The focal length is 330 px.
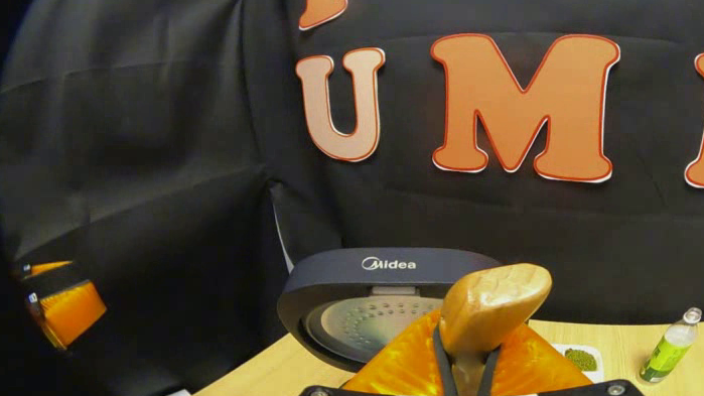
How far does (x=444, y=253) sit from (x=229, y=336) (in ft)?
3.463

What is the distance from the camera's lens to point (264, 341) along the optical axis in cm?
111.2

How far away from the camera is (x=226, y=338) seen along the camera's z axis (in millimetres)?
974

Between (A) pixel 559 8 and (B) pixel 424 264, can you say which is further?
(A) pixel 559 8

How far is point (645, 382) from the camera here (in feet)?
0.975

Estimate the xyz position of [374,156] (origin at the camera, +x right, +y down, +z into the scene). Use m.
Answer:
(0.053, -0.114, 0.780)

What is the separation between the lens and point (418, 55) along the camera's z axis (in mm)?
616

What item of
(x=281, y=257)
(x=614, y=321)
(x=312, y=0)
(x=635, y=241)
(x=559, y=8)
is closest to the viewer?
(x=559, y=8)

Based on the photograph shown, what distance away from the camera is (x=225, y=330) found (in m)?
0.976

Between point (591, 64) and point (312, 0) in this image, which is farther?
point (312, 0)

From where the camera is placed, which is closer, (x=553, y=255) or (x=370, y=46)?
(x=553, y=255)

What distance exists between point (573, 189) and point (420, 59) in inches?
17.57

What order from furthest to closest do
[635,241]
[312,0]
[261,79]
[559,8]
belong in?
[261,79], [312,0], [635,241], [559,8]

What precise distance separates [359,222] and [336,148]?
235 mm

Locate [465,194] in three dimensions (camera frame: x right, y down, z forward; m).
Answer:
(0.243, -0.006, 0.657)

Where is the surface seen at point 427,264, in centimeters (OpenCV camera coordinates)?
(5.1, 5.4, 21.9)

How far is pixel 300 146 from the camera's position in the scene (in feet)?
3.331

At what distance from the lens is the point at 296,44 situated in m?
0.835

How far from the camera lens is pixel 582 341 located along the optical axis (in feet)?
1.596

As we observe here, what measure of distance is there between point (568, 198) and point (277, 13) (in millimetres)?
1034

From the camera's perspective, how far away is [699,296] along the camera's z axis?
0.369 m

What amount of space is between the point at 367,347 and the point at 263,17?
3.515 ft

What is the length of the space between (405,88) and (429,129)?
0.119 metres
